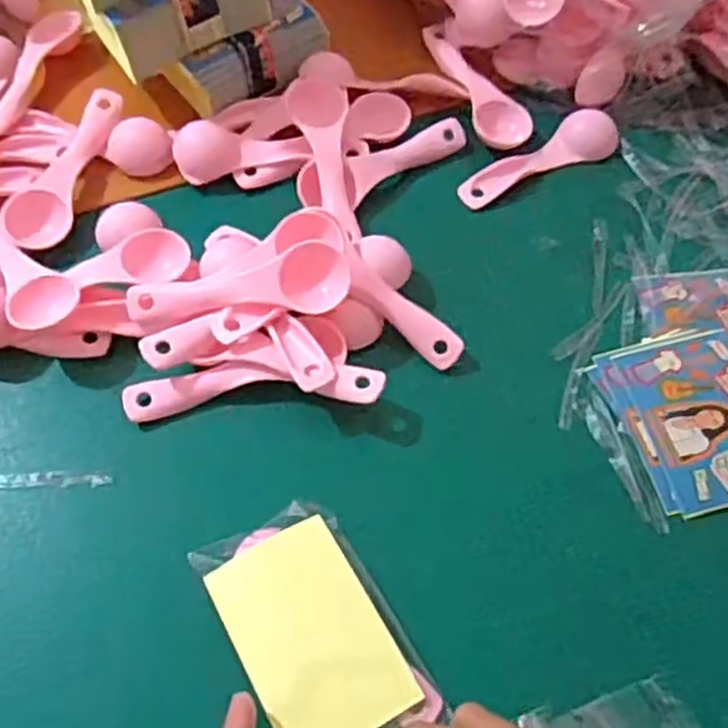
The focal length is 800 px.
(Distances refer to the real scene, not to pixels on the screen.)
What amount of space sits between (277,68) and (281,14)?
3.1 centimetres

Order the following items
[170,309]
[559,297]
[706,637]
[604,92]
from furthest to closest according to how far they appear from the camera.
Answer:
[604,92] > [559,297] > [170,309] > [706,637]

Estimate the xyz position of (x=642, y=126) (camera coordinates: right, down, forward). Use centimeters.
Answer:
(17.9, -15.2, 51.4)

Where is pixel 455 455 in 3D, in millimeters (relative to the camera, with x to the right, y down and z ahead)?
(46, 46, 401)

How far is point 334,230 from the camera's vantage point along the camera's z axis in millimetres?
420

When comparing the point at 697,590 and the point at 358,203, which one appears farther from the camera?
the point at 358,203

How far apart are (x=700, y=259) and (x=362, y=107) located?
0.220m

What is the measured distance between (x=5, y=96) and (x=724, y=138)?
44.7 cm

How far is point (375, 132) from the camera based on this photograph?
0.487m

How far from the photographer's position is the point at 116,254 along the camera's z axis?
0.430 m

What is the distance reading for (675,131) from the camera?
0.510 metres

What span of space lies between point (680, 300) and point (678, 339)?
30mm

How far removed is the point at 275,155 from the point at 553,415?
0.728 ft

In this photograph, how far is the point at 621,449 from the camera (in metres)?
0.400

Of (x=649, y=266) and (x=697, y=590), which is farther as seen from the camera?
(x=649, y=266)

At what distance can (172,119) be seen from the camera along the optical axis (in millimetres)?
517

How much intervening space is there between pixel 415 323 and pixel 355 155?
0.121m

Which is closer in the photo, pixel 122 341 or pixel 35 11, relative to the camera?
pixel 122 341

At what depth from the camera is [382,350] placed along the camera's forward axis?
16.71 inches

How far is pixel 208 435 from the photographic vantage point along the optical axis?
406 mm

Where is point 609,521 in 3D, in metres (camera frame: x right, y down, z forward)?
(0.118, 0.076, 0.383)

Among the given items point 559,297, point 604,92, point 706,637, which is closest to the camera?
point 706,637

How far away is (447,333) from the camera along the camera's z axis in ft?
1.367
